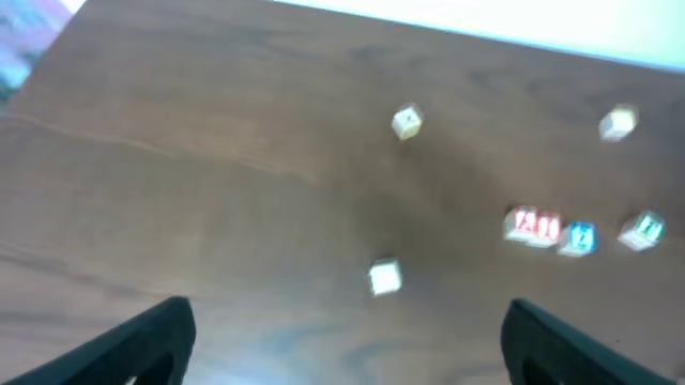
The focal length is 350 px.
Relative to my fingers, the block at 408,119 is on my right.
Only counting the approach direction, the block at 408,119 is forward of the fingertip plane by 43 centimeters.
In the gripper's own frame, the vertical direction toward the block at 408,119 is down.
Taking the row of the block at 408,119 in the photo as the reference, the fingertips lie below it.
